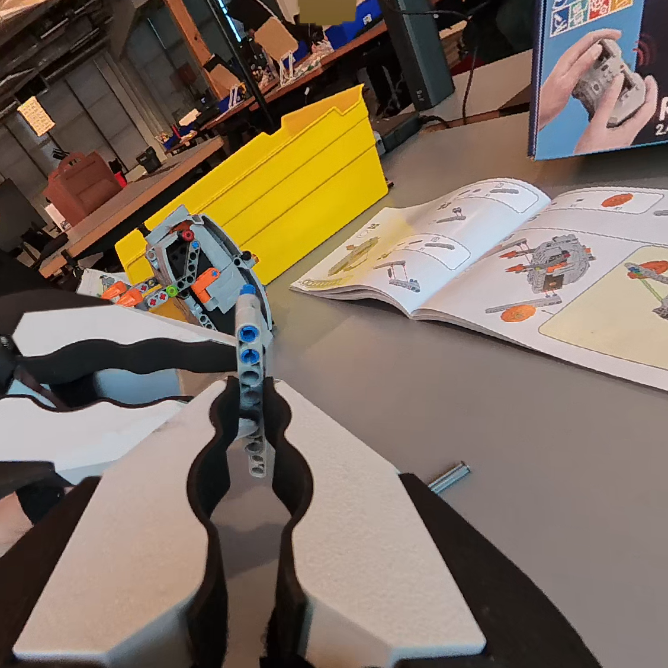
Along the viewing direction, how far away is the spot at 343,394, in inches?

~11.5 in

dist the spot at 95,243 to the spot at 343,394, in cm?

~157.7 cm

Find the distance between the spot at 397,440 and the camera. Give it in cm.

~23.8 cm

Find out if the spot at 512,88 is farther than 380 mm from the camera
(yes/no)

Yes

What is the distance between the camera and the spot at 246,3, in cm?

~331.1 cm

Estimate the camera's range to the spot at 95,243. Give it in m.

~1.591 m

